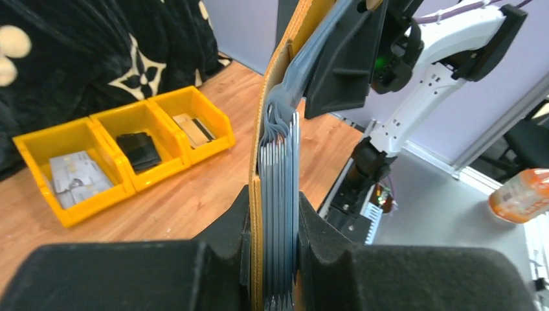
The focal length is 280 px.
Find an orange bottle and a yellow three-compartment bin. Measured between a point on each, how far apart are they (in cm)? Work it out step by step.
Orange bottle: at (519, 201), depth ≈ 70.6 cm
Yellow three-compartment bin: at (88, 134), depth ≈ 55.6 cm
Gap in the image plane ≈ 101.0 cm
Depth gap = 70.6 − 55.6 = 15.0 cm
Distance = √(gap in the image plane² + depth gap²) = √(101.0² + 15.0²) = 102.1 cm
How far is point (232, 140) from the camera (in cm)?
66.2
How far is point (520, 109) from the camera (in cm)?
69.2
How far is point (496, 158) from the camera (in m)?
2.25
